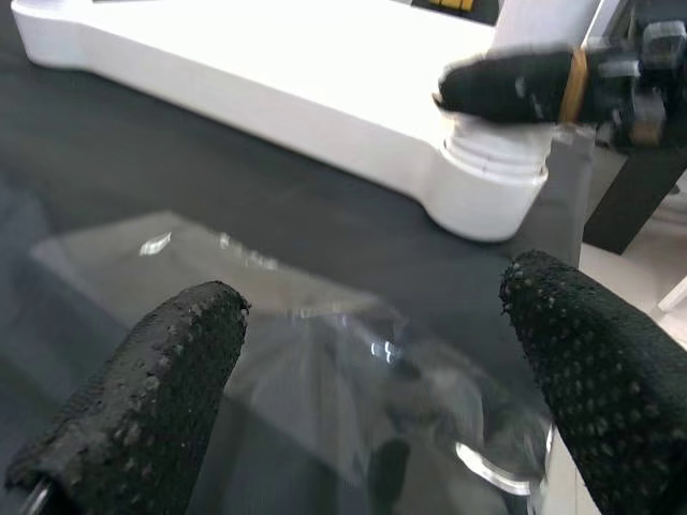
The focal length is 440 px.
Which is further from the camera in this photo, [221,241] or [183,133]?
[183,133]

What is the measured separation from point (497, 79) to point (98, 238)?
19.1 centimetres

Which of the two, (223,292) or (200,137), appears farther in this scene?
(200,137)

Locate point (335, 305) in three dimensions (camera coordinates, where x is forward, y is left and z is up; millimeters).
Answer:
(198, 5, -22)

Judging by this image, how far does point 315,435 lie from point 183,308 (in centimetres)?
8.6

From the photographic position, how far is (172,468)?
0.066 meters

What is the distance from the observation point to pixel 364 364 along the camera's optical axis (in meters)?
0.175

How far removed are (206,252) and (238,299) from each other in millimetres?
114

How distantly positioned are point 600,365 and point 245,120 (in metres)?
0.267

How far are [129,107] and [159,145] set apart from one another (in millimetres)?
58

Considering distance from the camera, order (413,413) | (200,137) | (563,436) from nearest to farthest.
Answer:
1. (563,436)
2. (413,413)
3. (200,137)

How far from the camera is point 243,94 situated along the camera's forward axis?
279 millimetres

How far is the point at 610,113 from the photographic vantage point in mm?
181

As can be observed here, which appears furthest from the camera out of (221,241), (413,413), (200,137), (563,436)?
(200,137)

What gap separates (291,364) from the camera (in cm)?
16.8

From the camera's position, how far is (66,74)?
0.328 meters

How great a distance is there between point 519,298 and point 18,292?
18.0 centimetres

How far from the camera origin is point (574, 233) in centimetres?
28.3

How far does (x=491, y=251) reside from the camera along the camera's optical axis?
0.835 feet

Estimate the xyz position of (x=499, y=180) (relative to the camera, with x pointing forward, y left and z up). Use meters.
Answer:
(0.216, -0.075, 0.038)

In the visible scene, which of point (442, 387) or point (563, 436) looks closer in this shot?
point (563, 436)

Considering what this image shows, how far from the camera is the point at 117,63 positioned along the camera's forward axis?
31.5 cm

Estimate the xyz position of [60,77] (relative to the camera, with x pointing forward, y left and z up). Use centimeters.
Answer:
(32.1, 21.0, 13.2)
